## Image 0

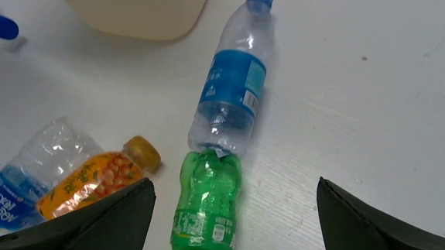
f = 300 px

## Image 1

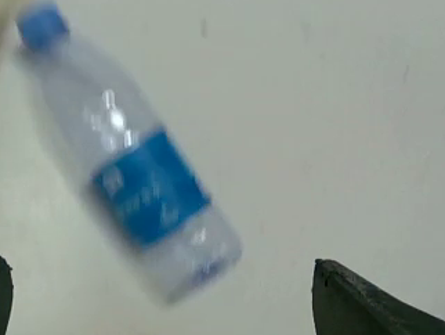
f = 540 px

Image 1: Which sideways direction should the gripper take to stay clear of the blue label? right
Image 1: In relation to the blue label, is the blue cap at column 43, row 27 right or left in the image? left
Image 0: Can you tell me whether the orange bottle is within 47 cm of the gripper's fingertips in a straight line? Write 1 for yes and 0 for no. 1
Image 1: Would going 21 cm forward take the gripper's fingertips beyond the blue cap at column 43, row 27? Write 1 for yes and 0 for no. 0
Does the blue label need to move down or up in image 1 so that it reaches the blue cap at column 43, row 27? up
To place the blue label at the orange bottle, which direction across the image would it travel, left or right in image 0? left
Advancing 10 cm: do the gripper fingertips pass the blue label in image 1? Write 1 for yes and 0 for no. 0
